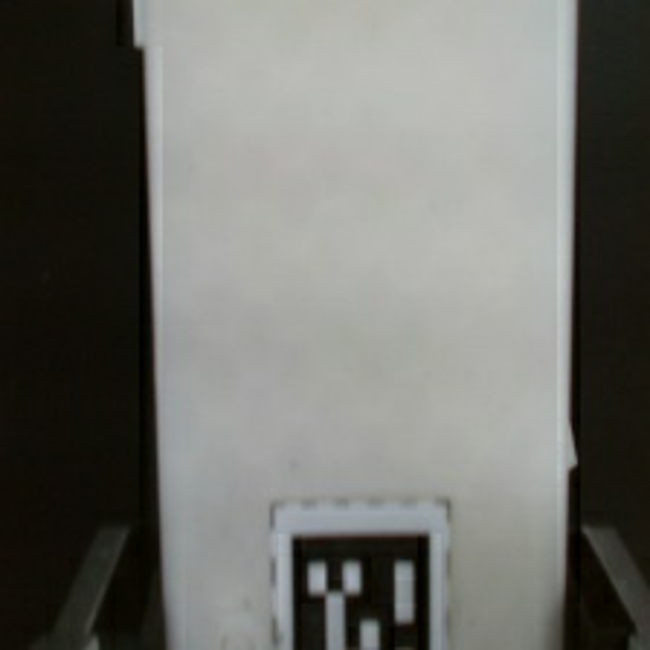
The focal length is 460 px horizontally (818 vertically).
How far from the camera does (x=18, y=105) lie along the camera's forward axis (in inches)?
9.02

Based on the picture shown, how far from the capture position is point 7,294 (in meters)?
0.239

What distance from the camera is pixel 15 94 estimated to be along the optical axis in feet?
0.750

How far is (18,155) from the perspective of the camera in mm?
232

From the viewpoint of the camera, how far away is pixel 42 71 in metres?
0.226

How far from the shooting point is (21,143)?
0.231 metres

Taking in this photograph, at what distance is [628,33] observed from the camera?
207mm

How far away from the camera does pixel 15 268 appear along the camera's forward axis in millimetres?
237
